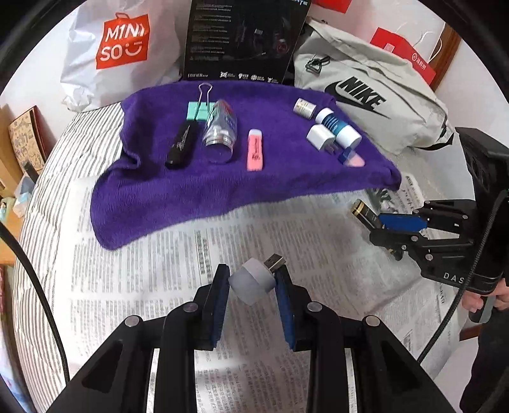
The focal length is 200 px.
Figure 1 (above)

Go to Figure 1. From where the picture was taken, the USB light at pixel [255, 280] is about 4.2 in away.
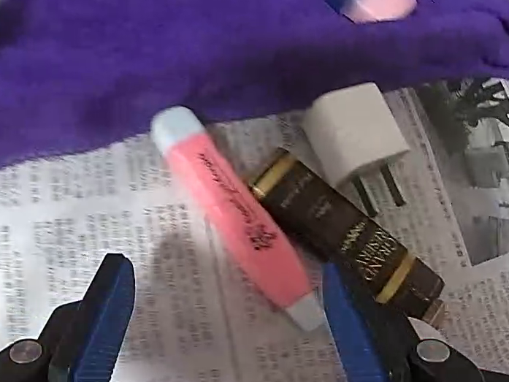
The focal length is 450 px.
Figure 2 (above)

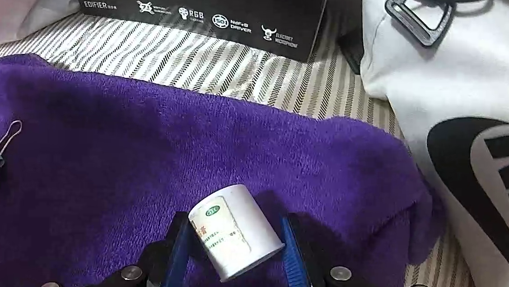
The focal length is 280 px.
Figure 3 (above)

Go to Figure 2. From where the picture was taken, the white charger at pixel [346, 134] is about 5.8 in away.
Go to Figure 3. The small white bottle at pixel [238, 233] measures 1.0 in across.
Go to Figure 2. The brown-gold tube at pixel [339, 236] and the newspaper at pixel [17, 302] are 4.4 in apart.
